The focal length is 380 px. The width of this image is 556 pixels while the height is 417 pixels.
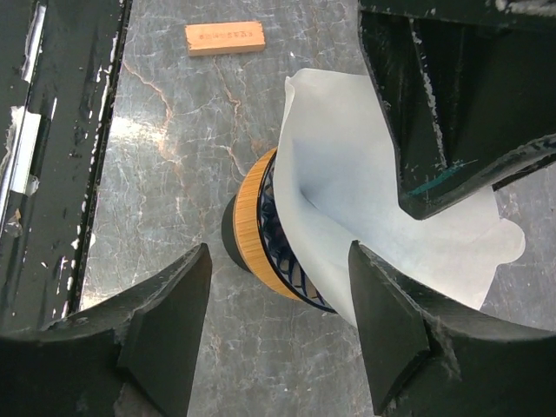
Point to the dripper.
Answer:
(260, 234)

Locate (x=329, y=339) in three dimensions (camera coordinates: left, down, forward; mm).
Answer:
(-52, 131, 375)

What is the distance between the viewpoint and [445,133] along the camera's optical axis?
11.0cm

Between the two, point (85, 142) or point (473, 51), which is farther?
point (85, 142)

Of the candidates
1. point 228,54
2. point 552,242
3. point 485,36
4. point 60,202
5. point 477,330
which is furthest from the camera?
point 552,242

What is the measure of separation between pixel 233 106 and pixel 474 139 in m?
0.297

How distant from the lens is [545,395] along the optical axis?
0.043m

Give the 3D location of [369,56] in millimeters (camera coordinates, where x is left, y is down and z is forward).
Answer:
(-28, -46, 113)

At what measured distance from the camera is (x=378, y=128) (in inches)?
6.65

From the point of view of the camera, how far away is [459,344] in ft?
0.187

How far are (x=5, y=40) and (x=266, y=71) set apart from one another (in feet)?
0.752

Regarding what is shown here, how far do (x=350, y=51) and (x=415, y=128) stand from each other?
32.2 centimetres

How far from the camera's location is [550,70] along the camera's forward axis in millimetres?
74

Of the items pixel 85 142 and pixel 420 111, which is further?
pixel 85 142

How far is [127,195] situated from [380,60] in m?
0.283

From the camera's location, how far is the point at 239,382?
34.9 centimetres

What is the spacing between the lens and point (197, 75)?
1.196 ft

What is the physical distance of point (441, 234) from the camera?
0.172 m
